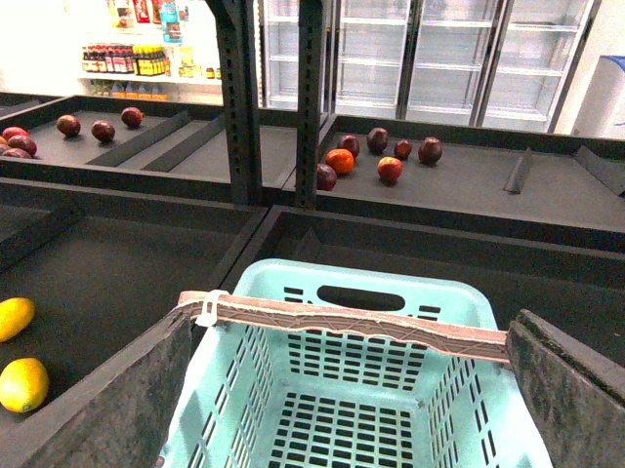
1. camera to the handle @ (410,332) distance pls
[centimeters]
24 cm
2. Please compute the straight-line distance between the orange fruit @ (341,161) and the handle @ (410,332). [centimeters]
101 cm
3. From where this photo was taken, how far away is the small red fruit @ (390,171) (centimeters)?
118 cm
4. If I'm looking through this camera, how far away is the basket @ (430,291) (centimeters)?
46 cm
5. Find the depth of the orange fruit @ (341,161). [centimeters]
121 cm
6. What is the distance between the camera and the point at (383,165) (centimeters)?
119 cm
7. From the camera's viewpoint, is the point at (118,141) closer in than the point at (260,318)? Yes or no?
no
